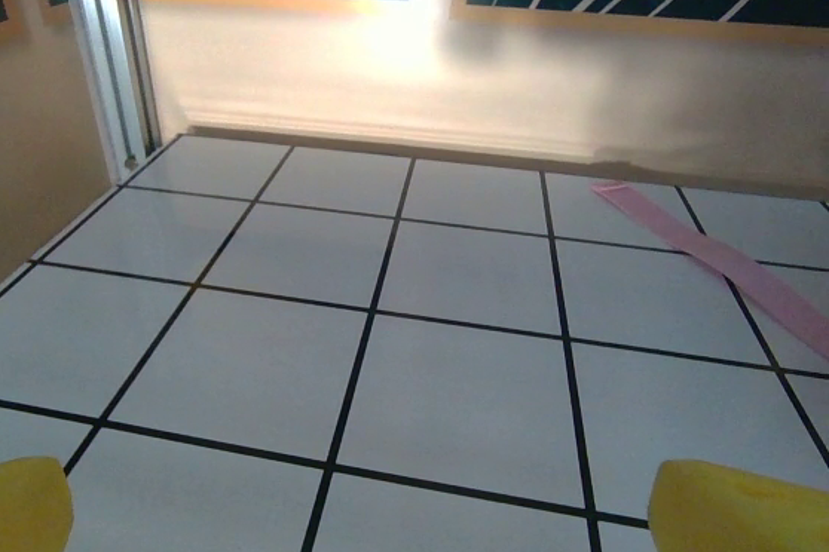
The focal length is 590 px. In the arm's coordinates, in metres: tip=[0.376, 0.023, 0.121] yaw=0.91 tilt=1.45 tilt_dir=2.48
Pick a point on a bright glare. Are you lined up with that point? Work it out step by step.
Bright glare: at (428, 40)
Going straight down, the gripper lands: below the image
Error right in the image ≈ 0.056 m
Error up in the image ≈ 0.409 m
Image right, in the arm's axes = (cos(yaw), sin(yaw)) = (cos(0.91), sin(0.91)) = (0.614, 0.790)
Image up, in the arm's axes = (-sin(yaw), cos(yaw)) = (-0.790, 0.614)
Move = error right · image right + error up · image up = 0.056 · (0.614, 0.790) + 0.409 · (-0.790, 0.614) = (-0.289, 0.295) m
Target = tip + move = (0.376, 0.023) + (-0.289, 0.295) = (0.087, 0.318) m
Distance to move = √((-0.289)² + 0.295²) = 0.413 m
Lined up (within 0.02 m)? 0.413 ≥ 0.02, so no
